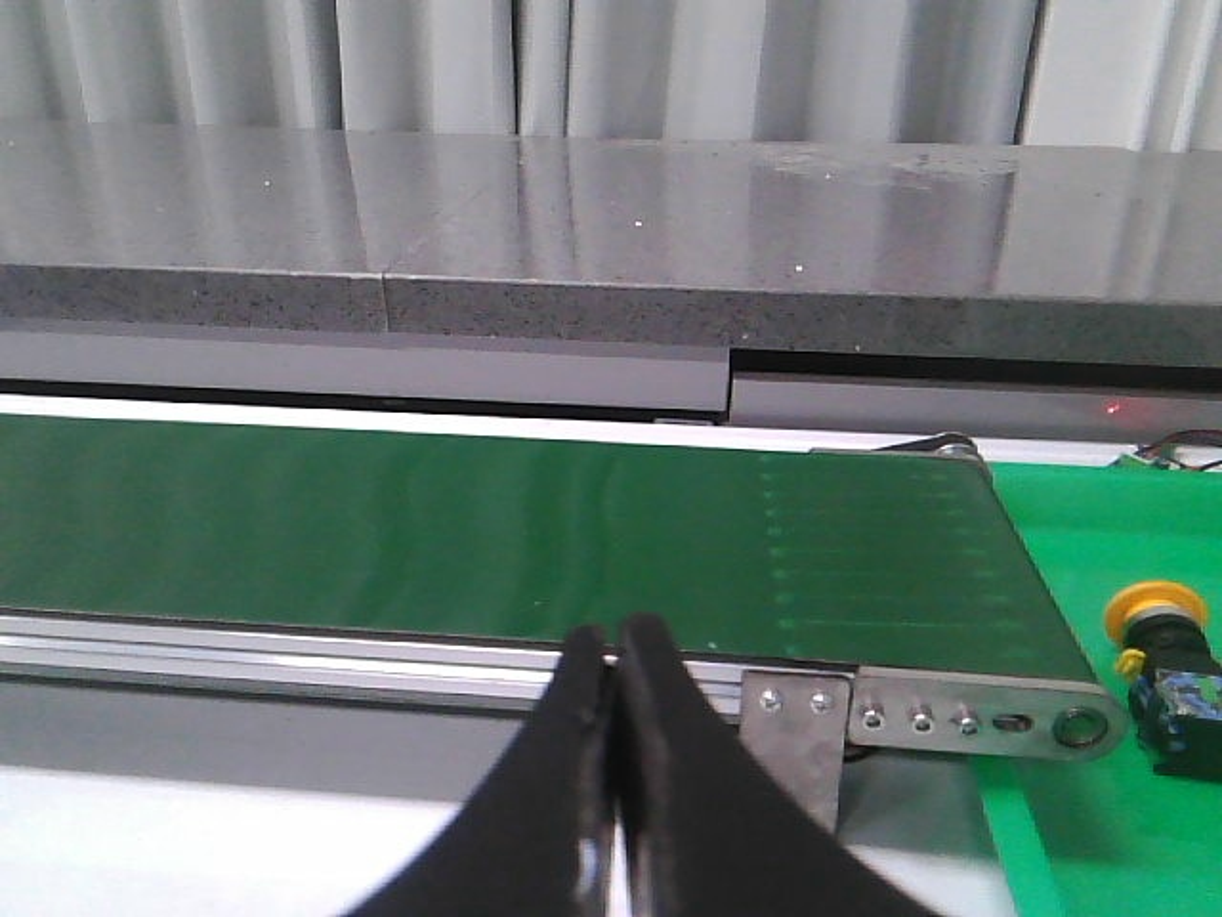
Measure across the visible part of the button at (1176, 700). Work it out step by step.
Physical size ≈ 8.3 cm
Opposite edges: (1147, 582), (1195, 778)
Apparent size = sqrt((1195 - 1147)^2 + (778 - 582)^2) = 202 px
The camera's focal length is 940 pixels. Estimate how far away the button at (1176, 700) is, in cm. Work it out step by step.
Depth = focal length * physical size / apparent size = 940 * 8.3 / 202 = 38.6 cm
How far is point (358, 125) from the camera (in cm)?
121.3
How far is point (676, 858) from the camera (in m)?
0.067
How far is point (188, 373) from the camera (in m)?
0.645
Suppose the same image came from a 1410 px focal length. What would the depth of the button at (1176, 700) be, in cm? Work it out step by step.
Depth = focal length * physical size / apparent size = 1410 * 8.3 / 202 = 57.9 cm
